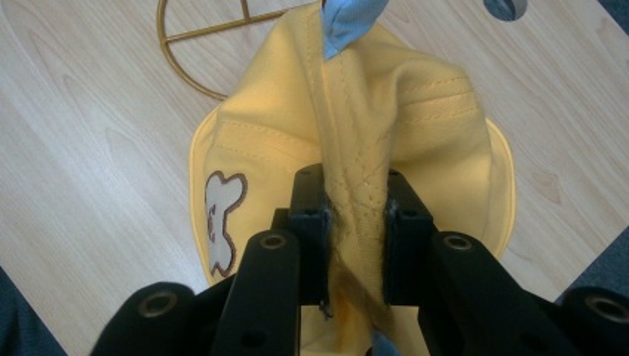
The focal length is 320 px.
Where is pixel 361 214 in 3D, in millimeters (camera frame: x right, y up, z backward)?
(13, -10, -87)

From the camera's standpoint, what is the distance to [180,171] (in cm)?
27.9

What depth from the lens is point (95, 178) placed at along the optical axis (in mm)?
271

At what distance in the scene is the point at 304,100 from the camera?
0.118 meters

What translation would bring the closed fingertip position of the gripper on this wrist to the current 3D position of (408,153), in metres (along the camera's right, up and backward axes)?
(0.027, 0.016, -0.011)

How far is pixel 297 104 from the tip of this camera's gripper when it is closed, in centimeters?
3.8

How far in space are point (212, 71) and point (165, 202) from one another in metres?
0.123

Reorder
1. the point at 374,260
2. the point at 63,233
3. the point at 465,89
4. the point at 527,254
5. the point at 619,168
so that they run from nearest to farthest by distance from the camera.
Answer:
the point at 374,260 → the point at 465,89 → the point at 63,233 → the point at 527,254 → the point at 619,168

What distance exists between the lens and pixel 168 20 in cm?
29.3

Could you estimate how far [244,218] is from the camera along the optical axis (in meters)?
0.120

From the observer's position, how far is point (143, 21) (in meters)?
0.290

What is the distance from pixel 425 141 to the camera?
0.393 feet

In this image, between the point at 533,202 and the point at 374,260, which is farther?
the point at 533,202

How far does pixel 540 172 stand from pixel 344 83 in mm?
313

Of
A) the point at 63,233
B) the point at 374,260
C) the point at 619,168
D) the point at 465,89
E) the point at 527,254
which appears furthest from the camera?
the point at 619,168

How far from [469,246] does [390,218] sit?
1.9cm

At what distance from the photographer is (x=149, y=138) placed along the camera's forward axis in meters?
0.279

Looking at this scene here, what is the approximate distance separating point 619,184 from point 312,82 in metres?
0.387

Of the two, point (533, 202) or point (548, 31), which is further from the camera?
point (548, 31)

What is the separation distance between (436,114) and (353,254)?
62 millimetres

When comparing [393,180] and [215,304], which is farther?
[393,180]

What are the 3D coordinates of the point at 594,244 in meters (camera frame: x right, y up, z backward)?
(0.274, -0.065, -0.312)

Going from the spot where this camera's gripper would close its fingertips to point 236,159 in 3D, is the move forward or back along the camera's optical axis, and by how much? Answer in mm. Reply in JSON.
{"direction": "forward", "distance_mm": 20}

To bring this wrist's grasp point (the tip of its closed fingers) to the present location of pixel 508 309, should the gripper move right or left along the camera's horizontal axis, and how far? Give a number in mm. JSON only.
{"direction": "right", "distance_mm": 23}

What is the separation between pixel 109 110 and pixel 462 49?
335 millimetres

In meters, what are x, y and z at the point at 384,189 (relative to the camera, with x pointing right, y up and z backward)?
(0.020, -0.003, -0.089)

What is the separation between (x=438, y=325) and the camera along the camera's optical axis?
0.226ft
